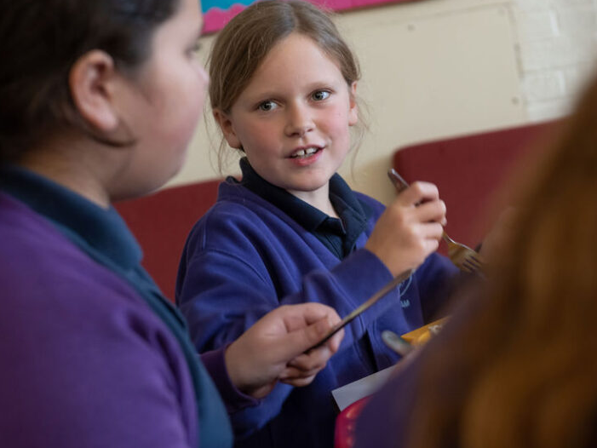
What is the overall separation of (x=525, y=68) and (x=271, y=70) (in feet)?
4.09

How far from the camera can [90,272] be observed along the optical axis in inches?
20.1

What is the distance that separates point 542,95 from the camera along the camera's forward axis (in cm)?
210

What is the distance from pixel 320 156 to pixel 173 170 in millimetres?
433

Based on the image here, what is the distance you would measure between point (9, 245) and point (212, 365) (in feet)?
1.07

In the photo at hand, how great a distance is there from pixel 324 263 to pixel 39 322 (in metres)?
0.61

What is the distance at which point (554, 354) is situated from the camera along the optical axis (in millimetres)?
270

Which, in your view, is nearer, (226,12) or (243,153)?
(243,153)

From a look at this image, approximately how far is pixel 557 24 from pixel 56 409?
6.39 feet

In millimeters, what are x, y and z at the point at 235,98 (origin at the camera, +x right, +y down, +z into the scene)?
(-89, -178, 1087)

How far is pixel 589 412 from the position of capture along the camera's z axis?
271 millimetres

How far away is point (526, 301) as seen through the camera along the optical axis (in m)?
0.28

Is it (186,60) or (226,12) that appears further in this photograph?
(226,12)

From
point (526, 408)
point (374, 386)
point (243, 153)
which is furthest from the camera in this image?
point (243, 153)

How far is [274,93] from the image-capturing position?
106cm

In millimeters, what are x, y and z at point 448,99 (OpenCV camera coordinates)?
(414, -345, 2103)

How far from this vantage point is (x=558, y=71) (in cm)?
209

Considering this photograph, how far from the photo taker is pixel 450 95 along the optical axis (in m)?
2.10

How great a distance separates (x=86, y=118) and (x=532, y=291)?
0.40 m

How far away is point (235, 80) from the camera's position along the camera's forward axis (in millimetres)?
1079

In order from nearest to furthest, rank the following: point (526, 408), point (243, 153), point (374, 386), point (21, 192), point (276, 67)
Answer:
1. point (526, 408)
2. point (21, 192)
3. point (374, 386)
4. point (276, 67)
5. point (243, 153)

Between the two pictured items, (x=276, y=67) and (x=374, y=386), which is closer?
(x=374, y=386)

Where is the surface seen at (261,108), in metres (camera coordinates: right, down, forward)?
(-0.05, -0.16, 1.06)
